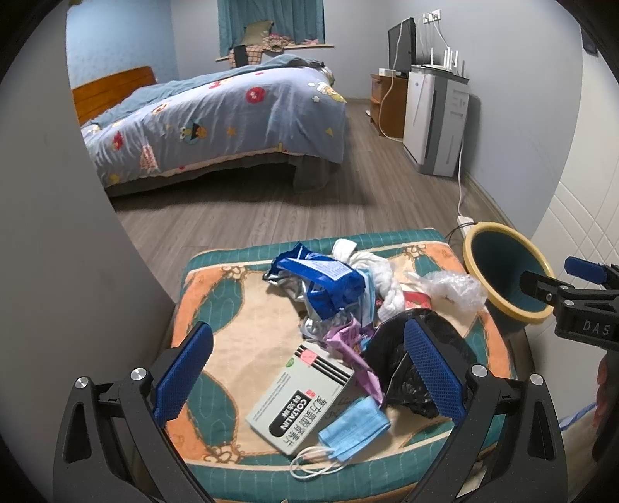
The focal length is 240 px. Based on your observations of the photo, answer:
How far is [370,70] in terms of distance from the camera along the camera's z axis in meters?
2.47

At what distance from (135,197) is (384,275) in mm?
1520

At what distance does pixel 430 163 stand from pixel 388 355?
4.011 feet

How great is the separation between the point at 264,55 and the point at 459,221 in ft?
10.64

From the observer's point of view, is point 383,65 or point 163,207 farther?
point 383,65

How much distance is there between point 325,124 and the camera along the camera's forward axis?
2.626 feet

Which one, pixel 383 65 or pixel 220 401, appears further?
pixel 383 65

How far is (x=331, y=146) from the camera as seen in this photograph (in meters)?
0.86

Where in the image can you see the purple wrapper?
(354, 348)

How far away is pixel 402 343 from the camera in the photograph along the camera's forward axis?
24.2 centimetres

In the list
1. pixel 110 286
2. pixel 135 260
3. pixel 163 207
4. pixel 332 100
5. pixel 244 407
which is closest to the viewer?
pixel 244 407

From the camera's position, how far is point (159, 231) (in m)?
0.91

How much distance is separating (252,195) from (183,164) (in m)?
0.38

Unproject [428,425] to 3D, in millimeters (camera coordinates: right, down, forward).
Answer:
(148, 212, 213)

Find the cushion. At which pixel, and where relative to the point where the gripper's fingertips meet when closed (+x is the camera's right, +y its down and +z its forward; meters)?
[217,294], offset (-0.156, 0.031, 0.246)

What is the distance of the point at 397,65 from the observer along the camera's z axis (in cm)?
131.2

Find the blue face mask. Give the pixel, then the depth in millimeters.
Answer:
(354, 428), 208 millimeters

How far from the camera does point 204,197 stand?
3.515 ft

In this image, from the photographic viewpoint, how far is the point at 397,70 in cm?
130.8

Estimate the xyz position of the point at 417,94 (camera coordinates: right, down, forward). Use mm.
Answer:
(599, -900, 1006)

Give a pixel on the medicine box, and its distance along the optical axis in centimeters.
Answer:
[302, 402], 23.0 centimeters
